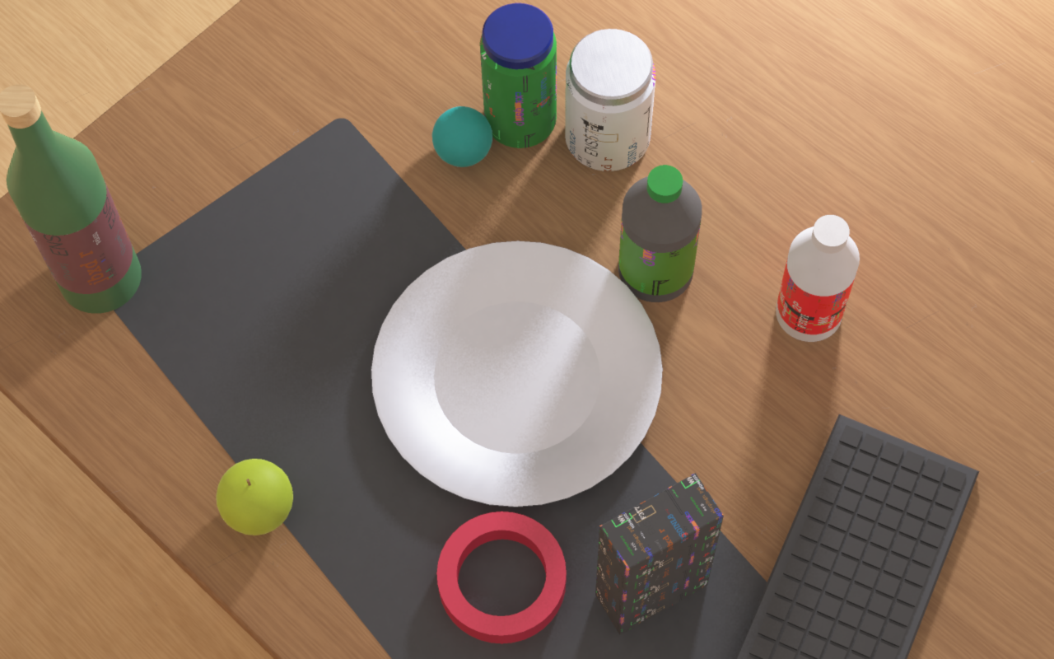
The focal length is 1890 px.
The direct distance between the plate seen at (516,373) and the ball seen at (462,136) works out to 0.2 meters.
